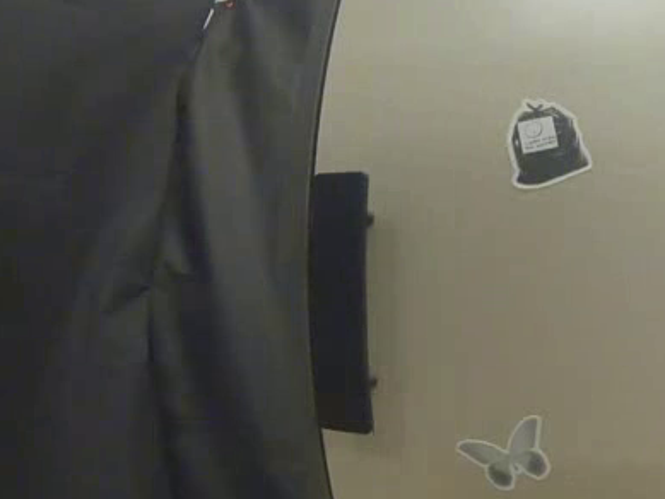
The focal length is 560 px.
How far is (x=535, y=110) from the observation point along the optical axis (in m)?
0.269

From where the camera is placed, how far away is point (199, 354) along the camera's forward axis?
47.54 inches

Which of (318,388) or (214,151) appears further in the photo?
(214,151)

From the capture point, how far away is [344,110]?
32.6 cm

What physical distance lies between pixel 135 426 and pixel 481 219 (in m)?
1.084

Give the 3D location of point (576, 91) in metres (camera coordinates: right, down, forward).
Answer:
(0.118, -0.096, 0.259)

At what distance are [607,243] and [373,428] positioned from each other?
171 mm

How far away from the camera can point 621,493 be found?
0.783 feet

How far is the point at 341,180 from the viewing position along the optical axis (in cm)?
29.9

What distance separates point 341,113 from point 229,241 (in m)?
0.884

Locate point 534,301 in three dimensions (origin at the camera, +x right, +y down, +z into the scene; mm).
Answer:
(100, 30, 265)

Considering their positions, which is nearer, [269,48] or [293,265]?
[293,265]

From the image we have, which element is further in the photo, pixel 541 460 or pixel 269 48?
pixel 269 48

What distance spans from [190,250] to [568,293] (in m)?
1.082

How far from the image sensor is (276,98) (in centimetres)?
116.5

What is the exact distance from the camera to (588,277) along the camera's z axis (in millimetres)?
251

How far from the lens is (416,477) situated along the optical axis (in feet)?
0.965

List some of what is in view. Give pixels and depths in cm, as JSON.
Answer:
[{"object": "tall beige cabinet", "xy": [635, 253], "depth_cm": 24.0}, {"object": "dark vertical handle", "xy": [339, 301], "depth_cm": 29.7}]
